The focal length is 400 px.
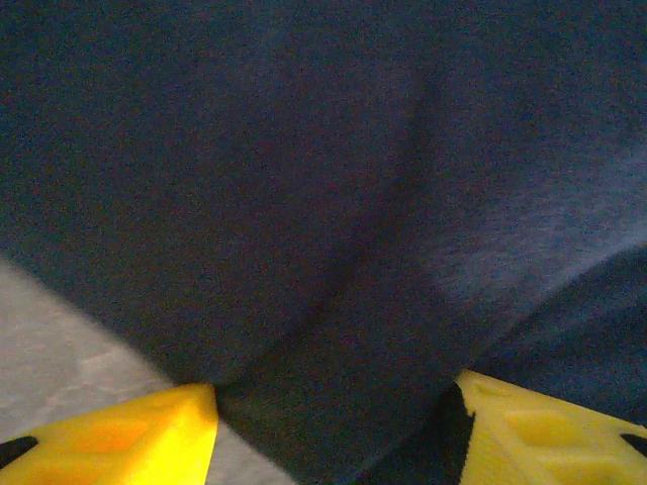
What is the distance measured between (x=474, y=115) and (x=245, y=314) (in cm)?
7.8

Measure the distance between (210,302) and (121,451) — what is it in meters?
0.043

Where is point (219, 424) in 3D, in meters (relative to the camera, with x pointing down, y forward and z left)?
(0.049, 0.107, 0.027)

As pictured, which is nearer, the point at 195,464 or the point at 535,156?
the point at 195,464

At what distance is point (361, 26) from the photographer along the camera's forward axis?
0.091 metres

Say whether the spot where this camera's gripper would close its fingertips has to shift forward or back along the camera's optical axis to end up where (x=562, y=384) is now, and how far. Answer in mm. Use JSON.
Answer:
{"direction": "forward", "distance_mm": 20}

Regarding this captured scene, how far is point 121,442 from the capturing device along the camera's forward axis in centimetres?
7.1

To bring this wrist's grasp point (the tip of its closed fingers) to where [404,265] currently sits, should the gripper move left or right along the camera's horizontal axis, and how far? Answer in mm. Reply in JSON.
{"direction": "right", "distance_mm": 21}

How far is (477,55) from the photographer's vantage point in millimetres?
100

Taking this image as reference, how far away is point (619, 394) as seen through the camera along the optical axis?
0.368ft

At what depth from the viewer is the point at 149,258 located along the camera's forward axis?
0.322ft

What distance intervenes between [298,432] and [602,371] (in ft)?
0.288

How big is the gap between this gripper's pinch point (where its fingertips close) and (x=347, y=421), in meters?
0.017

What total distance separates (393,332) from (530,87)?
74mm

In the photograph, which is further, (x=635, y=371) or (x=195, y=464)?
(x=635, y=371)

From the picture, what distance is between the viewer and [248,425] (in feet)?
0.344

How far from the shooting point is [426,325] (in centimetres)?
10.2

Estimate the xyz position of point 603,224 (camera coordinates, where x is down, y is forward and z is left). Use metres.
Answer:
(-0.005, 0.104, -0.075)

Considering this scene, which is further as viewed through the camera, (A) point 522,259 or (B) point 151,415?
(A) point 522,259

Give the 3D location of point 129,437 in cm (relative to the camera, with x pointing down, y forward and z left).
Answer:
(3.5, 7.1, 3.4)

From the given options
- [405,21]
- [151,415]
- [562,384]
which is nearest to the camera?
[151,415]

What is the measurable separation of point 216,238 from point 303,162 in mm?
29

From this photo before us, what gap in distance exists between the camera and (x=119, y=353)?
0.099m

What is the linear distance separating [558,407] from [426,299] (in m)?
0.037

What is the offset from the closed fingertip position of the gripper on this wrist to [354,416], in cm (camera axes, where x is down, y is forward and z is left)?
(1.1, 1.1, -0.8)

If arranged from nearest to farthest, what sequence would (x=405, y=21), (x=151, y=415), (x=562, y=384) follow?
(x=151, y=415) → (x=405, y=21) → (x=562, y=384)

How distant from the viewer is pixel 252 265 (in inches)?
3.99
